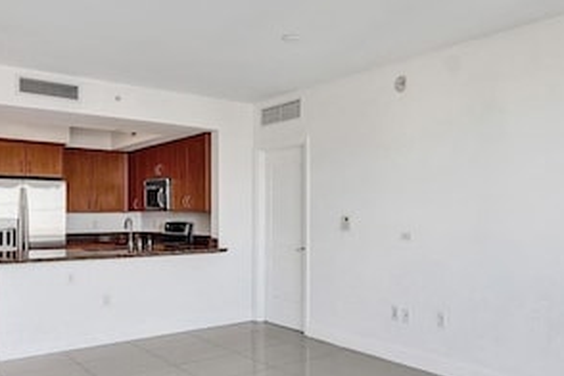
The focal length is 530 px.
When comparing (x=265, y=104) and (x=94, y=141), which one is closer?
(x=265, y=104)

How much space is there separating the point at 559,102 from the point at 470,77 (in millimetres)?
765

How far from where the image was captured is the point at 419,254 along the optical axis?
4459 mm

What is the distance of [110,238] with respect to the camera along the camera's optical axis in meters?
8.63

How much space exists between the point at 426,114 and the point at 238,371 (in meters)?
2.67

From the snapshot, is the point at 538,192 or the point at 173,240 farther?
the point at 173,240

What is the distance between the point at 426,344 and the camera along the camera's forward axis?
435 cm

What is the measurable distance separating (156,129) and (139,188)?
2.04 meters

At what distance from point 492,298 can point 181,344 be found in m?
3.10

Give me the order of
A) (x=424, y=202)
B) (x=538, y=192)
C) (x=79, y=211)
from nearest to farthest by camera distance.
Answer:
(x=538, y=192)
(x=424, y=202)
(x=79, y=211)

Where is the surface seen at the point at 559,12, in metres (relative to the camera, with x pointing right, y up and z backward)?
(1.86, 1.17, -3.44)

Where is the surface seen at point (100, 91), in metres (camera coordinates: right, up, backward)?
(-1.79, 0.97, -5.61)

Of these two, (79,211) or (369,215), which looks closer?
(369,215)

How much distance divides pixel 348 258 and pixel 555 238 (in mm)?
2151

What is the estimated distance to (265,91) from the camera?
5.93 m

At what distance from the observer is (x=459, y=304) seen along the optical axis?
4092mm

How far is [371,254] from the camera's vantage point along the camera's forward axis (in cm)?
495

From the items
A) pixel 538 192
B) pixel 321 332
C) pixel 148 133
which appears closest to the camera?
pixel 538 192

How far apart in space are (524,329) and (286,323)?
9.86 ft

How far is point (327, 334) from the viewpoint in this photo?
17.7 ft

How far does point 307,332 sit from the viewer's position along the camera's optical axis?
5640mm

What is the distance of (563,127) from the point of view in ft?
11.3

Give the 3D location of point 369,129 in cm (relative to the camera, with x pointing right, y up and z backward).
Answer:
(85, 55, -499)
